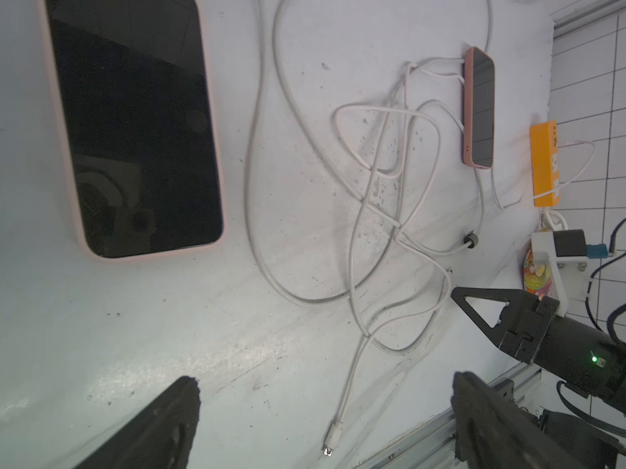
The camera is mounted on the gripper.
### How far past the fingertips, in the pointing direction, is the plug near column 335, row 430?
~3.4 inches

### Need the left-right offset of the pink case near column 49, row 57 wrt the fingertips.
5.1 inches left

### by how far is the pink case near column 49, row 57 above or below the gripper axis in the wrist cam image
4.0 inches up

### The pink case near column 49, row 57: how far in front of the fingers, along the direction the hand points?
~3.5 inches

